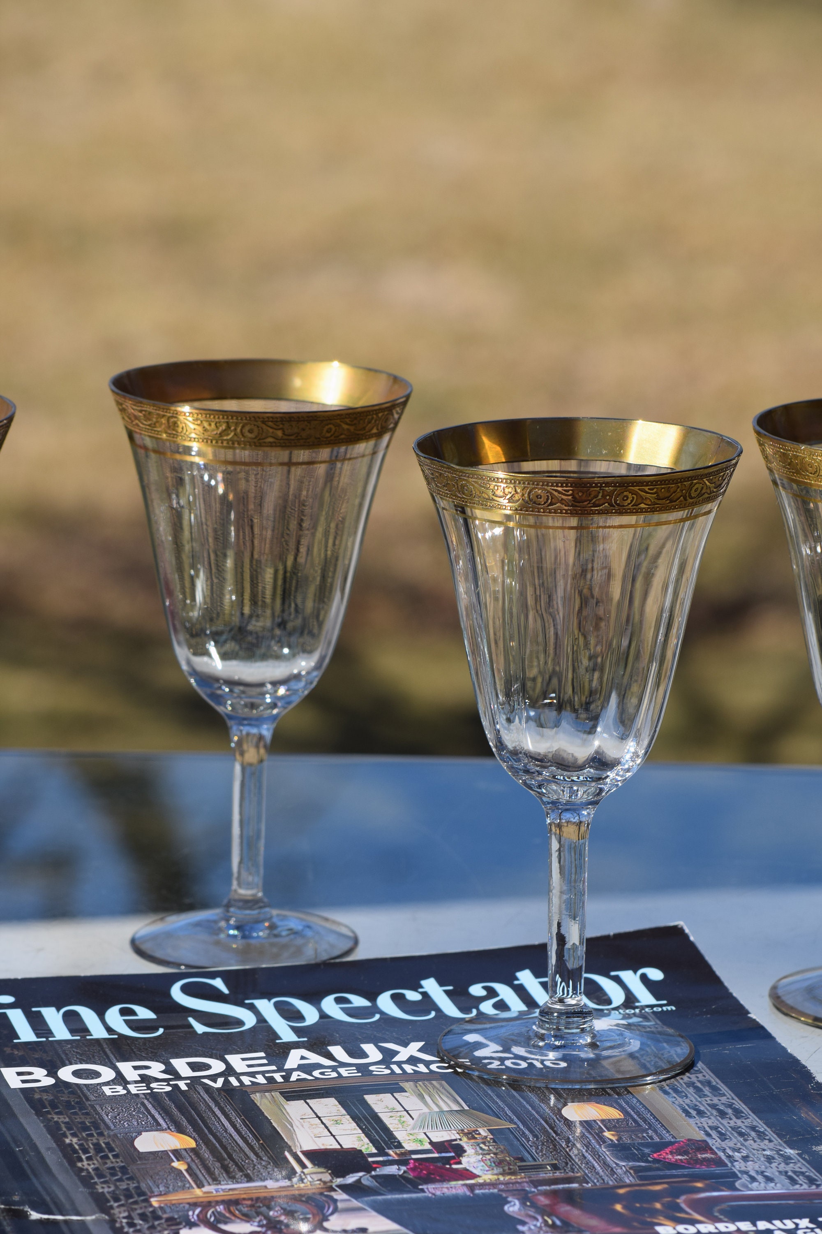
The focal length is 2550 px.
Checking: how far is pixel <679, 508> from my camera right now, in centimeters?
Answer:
approx. 62.6 cm
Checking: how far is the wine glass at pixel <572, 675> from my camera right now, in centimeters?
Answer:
approx. 64.2 cm
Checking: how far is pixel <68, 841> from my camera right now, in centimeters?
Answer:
approx. 82.2 cm
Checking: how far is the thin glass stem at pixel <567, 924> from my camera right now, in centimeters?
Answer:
approx. 67.1 cm
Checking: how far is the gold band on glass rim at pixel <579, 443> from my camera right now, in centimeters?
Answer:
approx. 66.7 cm
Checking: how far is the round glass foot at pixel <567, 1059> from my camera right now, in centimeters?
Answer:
approx. 66.1 cm
